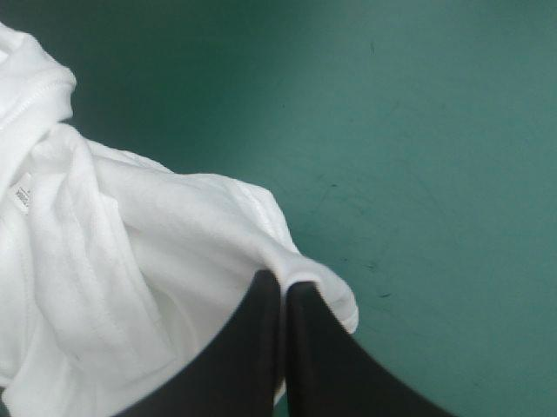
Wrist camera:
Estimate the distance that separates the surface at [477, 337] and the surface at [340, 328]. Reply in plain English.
They're about 272 millimeters apart.
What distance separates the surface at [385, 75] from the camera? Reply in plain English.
342 millimeters from the camera.
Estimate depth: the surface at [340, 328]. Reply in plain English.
88 millimeters from the camera.
